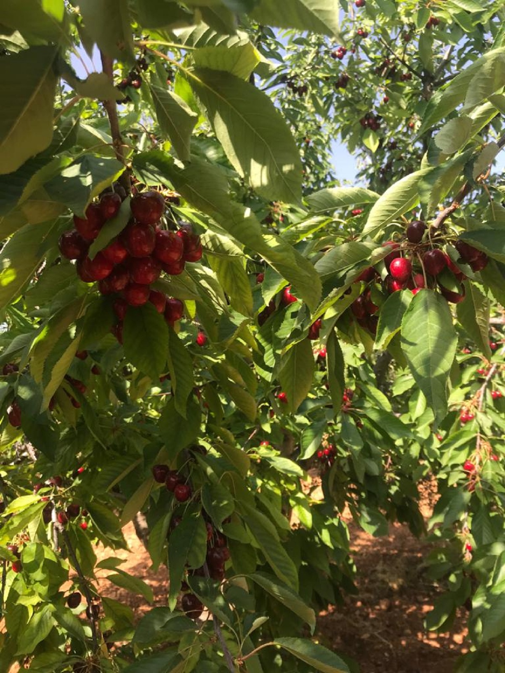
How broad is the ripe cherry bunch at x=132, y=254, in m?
0.107m
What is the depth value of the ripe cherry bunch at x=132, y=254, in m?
Approximately 0.525m.
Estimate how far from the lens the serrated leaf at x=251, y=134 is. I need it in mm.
That's 493mm.
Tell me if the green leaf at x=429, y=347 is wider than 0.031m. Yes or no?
Yes.
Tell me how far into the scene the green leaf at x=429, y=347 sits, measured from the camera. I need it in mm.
The camera is 586mm from the green leaf at x=429, y=347.
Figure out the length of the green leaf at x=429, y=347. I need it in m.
My estimate is 0.110m.
